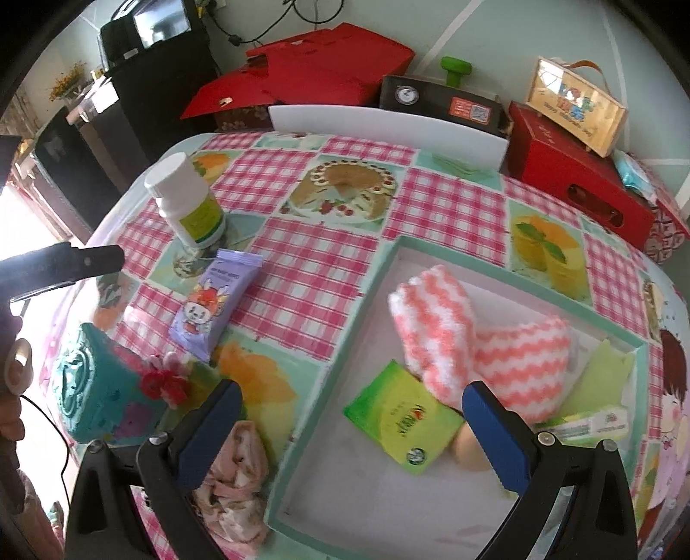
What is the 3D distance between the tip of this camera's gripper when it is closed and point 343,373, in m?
0.055

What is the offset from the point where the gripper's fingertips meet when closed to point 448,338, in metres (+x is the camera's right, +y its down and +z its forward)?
(0.055, -0.017, 0.014)

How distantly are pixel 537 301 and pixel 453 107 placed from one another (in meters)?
0.296

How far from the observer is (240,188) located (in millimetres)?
298

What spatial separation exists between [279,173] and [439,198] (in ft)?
0.649

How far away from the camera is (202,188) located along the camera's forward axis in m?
0.209

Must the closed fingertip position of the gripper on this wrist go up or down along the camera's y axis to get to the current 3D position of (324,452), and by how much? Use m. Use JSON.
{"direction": "down", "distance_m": 0.063}

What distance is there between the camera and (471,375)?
0.146m

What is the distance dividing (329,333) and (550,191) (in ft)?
1.381

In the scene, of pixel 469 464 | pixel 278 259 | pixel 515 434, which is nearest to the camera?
pixel 515 434

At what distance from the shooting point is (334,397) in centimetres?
17.6

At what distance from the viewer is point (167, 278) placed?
0.790 ft

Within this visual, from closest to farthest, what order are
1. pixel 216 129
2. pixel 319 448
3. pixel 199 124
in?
pixel 319 448 < pixel 199 124 < pixel 216 129

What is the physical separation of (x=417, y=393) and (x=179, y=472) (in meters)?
0.132

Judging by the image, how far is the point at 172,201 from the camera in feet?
0.622

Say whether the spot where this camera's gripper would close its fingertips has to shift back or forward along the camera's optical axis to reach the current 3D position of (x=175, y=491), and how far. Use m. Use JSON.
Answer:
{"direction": "back", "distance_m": 0.087}

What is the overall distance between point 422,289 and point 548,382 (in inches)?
4.54

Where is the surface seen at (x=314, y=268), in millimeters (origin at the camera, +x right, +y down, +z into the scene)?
(-31, -31, 231)

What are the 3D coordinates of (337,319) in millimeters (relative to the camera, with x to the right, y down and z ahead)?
(-10, 12, 206)

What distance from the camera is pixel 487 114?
0.272 meters

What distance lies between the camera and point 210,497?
0.129m

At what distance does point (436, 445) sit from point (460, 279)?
135mm

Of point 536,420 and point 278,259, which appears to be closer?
point 536,420

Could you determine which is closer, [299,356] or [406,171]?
[299,356]

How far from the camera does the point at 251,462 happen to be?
5.57 inches

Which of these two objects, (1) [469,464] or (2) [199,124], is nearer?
(1) [469,464]

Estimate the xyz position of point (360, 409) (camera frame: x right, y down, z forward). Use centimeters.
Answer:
(0.6, 6.3, 15.0)
